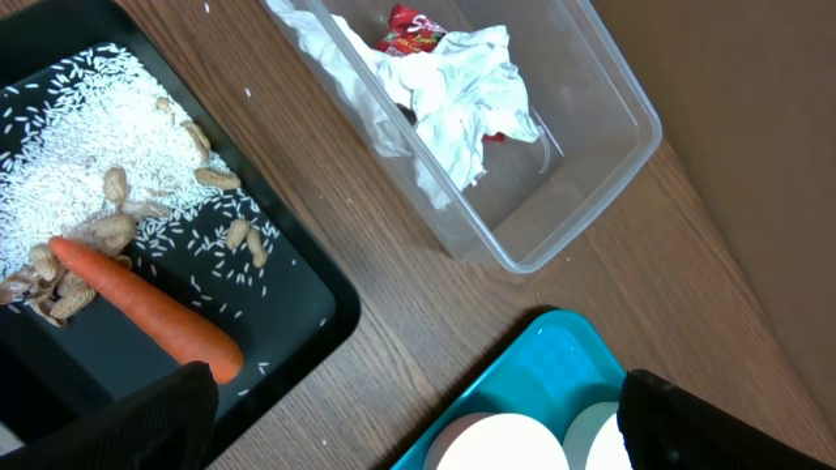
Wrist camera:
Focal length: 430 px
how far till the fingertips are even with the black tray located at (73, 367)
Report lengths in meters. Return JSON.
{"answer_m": 0.129}

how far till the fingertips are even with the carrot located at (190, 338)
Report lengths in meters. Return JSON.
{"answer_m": 0.138}

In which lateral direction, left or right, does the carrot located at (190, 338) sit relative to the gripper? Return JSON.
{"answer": "left"}

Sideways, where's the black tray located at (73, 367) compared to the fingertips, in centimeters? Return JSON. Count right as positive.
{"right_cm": -21.7}

